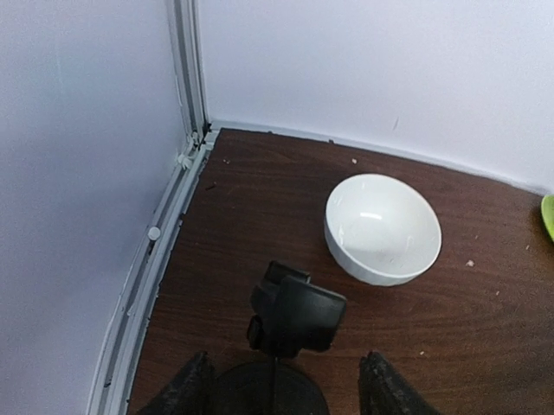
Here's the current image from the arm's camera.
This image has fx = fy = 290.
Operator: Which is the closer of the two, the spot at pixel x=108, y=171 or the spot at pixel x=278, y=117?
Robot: The spot at pixel x=108, y=171
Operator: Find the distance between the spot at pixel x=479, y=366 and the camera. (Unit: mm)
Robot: Roughly 244 millimeters
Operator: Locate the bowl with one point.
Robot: x=383, y=228
